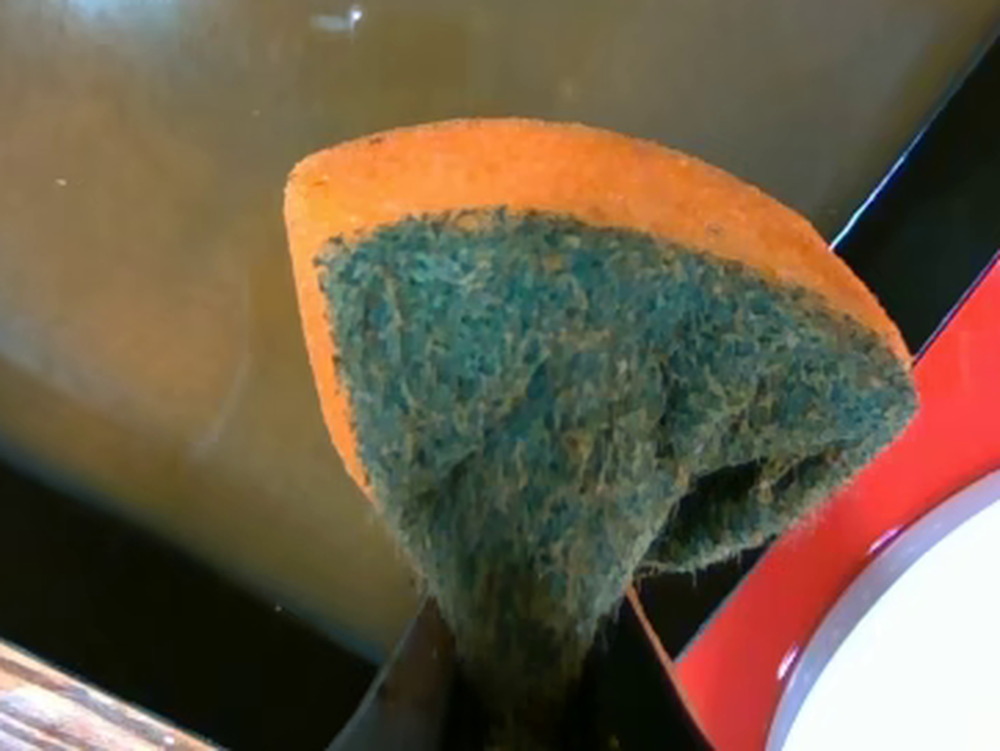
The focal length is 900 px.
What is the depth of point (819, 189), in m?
0.18
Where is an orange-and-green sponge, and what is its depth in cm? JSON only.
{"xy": [584, 376], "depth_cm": 6.9}
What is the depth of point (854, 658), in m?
0.21
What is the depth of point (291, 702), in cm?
16.4
